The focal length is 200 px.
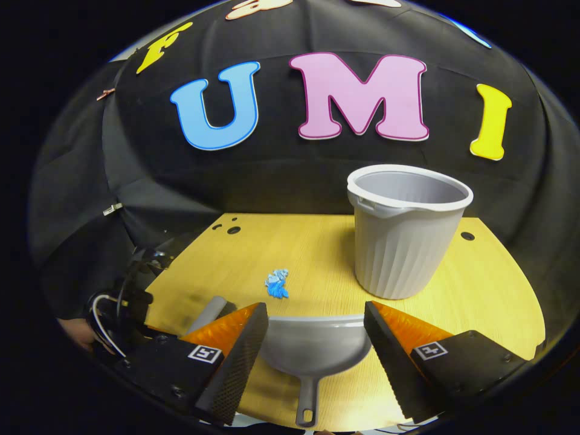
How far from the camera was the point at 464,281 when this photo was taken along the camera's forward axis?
28.2 centimetres

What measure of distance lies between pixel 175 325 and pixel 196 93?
0.751m

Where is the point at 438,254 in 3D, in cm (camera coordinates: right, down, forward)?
(23.2, 6.5, 23.3)

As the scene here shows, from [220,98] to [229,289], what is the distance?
2.027 feet

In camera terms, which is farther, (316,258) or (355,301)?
(316,258)

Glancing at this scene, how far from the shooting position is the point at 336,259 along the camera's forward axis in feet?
1.559

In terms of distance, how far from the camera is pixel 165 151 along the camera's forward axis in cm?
63.4

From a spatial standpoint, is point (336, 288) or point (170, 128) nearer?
point (336, 288)

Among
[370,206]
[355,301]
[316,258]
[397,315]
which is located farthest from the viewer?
[316,258]

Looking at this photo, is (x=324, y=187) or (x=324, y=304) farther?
(x=324, y=187)

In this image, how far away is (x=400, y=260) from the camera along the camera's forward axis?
0.840 feet

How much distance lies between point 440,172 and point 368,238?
0.395 meters

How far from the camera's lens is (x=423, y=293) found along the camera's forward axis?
0.992ft

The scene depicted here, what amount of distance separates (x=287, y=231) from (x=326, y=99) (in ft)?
1.554

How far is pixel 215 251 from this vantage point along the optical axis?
600 mm

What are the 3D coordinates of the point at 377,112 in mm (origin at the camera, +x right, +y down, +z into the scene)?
(212, -306, 387)

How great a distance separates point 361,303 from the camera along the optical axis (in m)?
0.335

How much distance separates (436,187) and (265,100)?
50.0 cm

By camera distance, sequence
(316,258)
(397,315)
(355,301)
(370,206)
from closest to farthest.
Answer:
(397,315)
(370,206)
(355,301)
(316,258)

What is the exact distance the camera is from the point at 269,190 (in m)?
0.659

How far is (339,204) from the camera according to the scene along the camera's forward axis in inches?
24.49

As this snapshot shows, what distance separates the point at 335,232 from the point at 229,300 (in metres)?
0.381

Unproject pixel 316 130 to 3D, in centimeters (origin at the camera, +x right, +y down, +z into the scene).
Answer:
(6.7, -26.7, 47.3)
